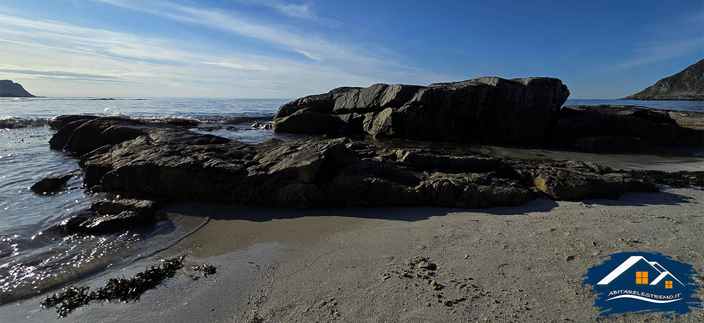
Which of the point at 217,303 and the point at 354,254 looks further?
the point at 354,254

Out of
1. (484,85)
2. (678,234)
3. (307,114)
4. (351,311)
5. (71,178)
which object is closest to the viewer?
(351,311)

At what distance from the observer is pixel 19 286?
382 cm

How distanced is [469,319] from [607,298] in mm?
1519

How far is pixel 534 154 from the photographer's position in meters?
14.1

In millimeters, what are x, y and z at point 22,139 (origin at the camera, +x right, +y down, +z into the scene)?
(-16256, -1098, 15648)

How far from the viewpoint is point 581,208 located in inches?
231

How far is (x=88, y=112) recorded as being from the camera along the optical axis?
3297 centimetres

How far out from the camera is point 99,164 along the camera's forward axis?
8.01m

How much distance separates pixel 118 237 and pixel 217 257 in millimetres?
1994

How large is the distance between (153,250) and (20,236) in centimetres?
245

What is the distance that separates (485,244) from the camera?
14.6 feet

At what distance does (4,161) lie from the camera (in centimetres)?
1060

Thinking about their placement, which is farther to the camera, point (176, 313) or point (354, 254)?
point (354, 254)

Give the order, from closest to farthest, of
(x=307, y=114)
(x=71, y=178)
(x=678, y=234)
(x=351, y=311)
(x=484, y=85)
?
(x=351, y=311) → (x=678, y=234) → (x=71, y=178) → (x=484, y=85) → (x=307, y=114)

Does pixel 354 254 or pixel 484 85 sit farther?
pixel 484 85

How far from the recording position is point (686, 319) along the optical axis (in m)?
2.86

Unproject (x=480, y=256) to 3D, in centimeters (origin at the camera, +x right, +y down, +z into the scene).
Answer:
(167, 123, 411)

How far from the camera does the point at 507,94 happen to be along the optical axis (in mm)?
17906

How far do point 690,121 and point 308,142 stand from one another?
2319 centimetres

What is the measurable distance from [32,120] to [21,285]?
90.4 feet

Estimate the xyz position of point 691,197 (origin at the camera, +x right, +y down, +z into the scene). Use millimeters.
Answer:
(7161, 754, 6691)

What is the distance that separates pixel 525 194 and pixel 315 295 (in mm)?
4825
